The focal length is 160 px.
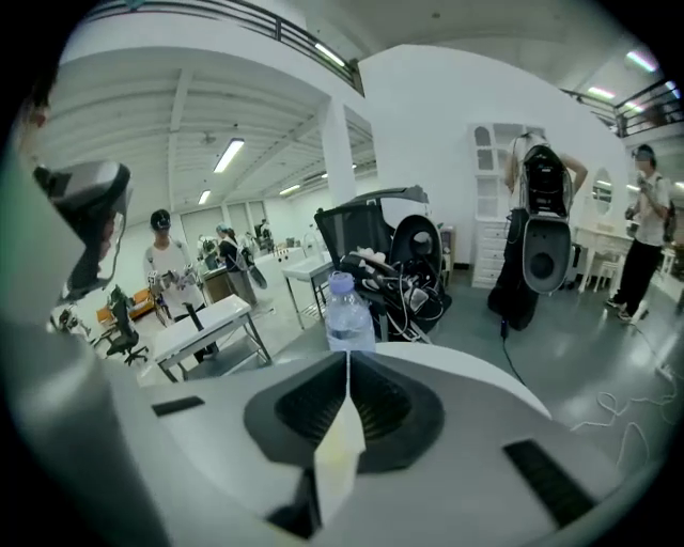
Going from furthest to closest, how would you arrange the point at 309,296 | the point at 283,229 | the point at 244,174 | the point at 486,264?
the point at 283,229
the point at 244,174
the point at 309,296
the point at 486,264

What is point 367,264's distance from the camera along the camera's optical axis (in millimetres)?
608

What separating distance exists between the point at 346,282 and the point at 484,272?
193.9 cm

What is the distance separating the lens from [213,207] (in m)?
4.311

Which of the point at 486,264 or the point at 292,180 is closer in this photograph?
the point at 486,264

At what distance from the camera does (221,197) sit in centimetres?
431.7

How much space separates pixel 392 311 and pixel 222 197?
20.799 feet

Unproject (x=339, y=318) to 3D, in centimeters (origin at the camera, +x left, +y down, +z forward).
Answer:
(1.2, 6.0, 20.0)

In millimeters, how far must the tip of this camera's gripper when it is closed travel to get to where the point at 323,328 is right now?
1535

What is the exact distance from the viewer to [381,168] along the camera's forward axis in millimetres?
2162

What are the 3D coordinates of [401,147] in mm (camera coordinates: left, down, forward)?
(-741, -1739, 1868)

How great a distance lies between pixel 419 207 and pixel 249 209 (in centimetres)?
563.3

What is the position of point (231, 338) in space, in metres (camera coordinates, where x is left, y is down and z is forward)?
(1.513, 0.861, 1.722)

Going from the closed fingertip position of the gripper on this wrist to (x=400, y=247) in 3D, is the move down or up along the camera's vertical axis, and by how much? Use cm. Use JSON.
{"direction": "up", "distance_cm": 20.2}

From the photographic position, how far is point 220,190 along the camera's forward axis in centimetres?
387.0

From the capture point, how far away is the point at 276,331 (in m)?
1.759

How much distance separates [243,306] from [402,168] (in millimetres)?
2475

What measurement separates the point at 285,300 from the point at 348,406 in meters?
2.546

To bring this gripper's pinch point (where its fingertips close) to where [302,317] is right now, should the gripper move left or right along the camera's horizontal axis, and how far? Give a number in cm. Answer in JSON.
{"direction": "left", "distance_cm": 54.9}

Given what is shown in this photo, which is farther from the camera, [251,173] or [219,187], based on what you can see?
[219,187]

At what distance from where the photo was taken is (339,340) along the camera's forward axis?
0.202 metres

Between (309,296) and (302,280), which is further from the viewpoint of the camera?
(309,296)

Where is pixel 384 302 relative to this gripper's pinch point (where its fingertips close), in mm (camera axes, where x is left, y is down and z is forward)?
(-137, 61, 465)

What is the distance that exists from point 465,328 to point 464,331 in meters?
0.043

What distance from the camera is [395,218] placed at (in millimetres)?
1054

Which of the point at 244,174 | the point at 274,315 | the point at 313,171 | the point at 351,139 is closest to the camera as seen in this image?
the point at 274,315

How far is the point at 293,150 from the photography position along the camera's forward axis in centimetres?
281.7
